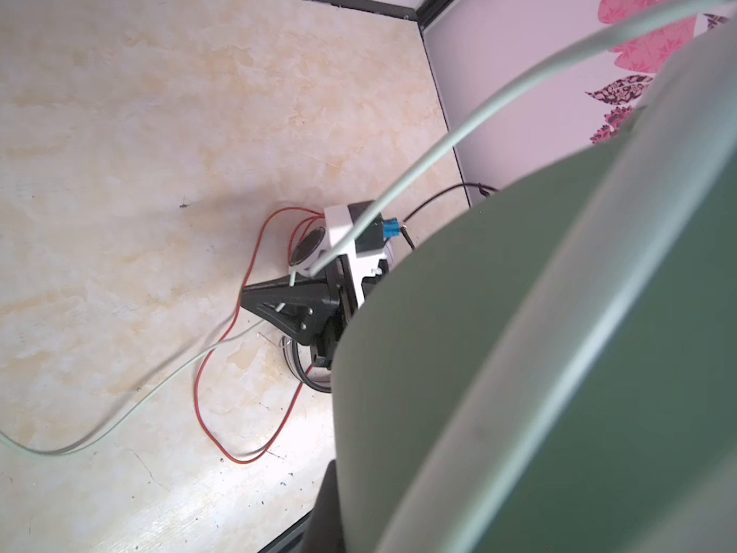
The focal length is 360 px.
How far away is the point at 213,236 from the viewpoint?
45.5 cm

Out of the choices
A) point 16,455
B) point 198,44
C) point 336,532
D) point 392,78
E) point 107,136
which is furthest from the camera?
point 392,78

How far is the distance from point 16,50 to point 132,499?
17.96 inches

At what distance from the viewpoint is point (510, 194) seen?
0.077 metres

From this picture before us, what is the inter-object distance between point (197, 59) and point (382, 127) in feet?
1.051

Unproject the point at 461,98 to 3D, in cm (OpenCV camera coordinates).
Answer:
(20.7, -37.4, 80.9)

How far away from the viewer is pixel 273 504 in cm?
45.5

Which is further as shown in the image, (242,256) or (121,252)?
(242,256)

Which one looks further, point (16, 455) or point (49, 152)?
point (49, 152)

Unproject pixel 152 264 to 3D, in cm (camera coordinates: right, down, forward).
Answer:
(-25.4, -1.4, 40.8)

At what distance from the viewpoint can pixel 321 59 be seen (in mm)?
600

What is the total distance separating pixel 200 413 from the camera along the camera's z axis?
41.8cm

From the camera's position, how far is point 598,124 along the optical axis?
63.5cm

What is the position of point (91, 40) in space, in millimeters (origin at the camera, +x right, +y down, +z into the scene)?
(-322, -255, 400)

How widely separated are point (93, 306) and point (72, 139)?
17.3 centimetres

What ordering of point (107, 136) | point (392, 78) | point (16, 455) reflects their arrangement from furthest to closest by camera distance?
point (392, 78) → point (107, 136) → point (16, 455)

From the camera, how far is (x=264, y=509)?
0.448 meters

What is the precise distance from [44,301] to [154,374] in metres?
0.126

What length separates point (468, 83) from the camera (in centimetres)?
79.1

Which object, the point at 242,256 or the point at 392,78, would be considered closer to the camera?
the point at 242,256

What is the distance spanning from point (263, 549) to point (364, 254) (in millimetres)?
385

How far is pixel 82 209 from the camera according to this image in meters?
0.375

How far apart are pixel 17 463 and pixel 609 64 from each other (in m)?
0.920
